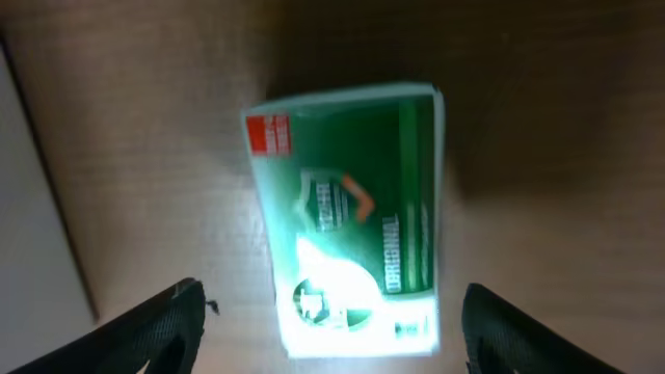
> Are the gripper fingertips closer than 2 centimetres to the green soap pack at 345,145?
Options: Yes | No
No
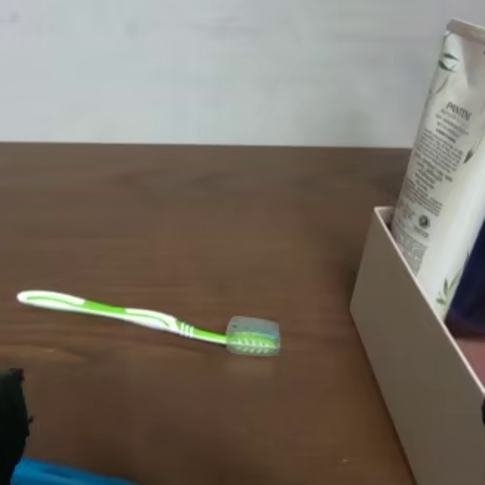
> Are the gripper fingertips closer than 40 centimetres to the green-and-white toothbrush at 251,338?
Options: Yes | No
Yes
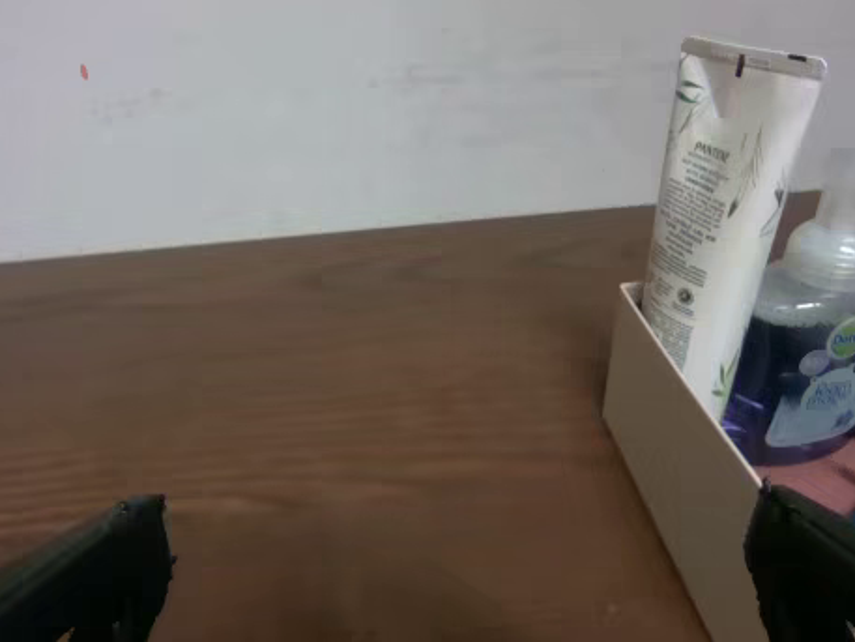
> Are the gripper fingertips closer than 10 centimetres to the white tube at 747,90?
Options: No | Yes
No
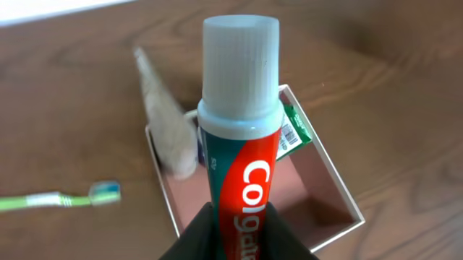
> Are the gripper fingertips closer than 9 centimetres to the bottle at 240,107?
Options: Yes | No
Yes
